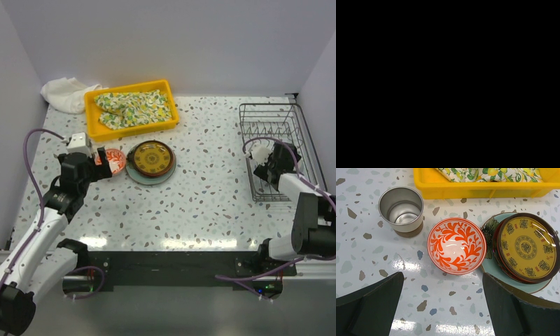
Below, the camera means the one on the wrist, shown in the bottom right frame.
What depth would a depth sensor at the camera report for the pale green-blue plate at 490,269 (centimeters)? A rough figure will do. -> The picture puts the pale green-blue plate at 490,269 at a depth of 30 centimeters.
What's the camera depth reading for the steel cup at 401,208 (centimeters)? A rough figure will do. -> Along the camera's viewing axis, the steel cup at 401,208 is 30 centimeters out.
How far is the steel cup at 401,208 away from the brown-yellow plate at 526,247 (centimeters)? A rough figure will do. -> Straight-line distance, the steel cup at 401,208 to the brown-yellow plate at 526,247: 29 centimeters.
How far is pixel 457,176 from the red-patterned white bowl at 457,246 (centimeters)? A rough figure will do. -> The distance of pixel 457,176 from the red-patterned white bowl at 457,246 is about 19 centimeters.
need distance the pale green-blue plate at 490,269 to pixel 426,180
I need it in centimeters. A rough figure will do. -> Going straight from the pale green-blue plate at 490,269 to pixel 426,180 covers 28 centimeters.
